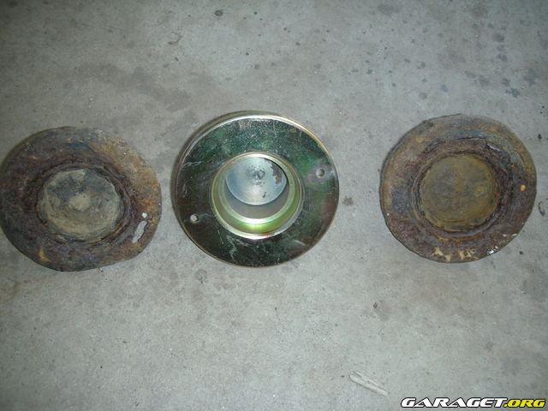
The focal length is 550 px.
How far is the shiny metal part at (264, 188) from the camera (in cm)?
53.4
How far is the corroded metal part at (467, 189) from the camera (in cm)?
55.0
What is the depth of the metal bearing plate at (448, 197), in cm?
55.0
